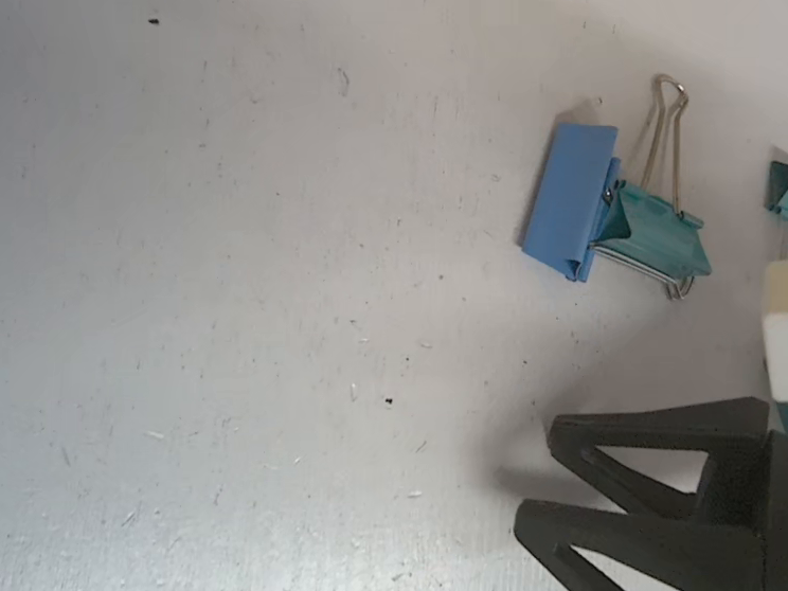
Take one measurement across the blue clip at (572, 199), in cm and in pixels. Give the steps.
Actual size ≈ 5.4 cm
Edges: (553, 267), (594, 125)
Size in the image = √((594 − 553)² + (267 − 125)²) = 148 px
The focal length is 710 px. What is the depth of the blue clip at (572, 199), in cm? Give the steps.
Depth = focal length × actual size / size in the image = 710 × 5.4 / 148 = 25.9 cm
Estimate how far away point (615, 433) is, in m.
0.266
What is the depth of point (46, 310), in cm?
18.6
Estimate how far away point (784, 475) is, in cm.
22.7
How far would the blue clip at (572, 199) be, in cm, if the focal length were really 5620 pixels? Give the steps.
Depth = focal length × actual size / size in the image = 5620 × 5.4 / 148 = 205.1 cm
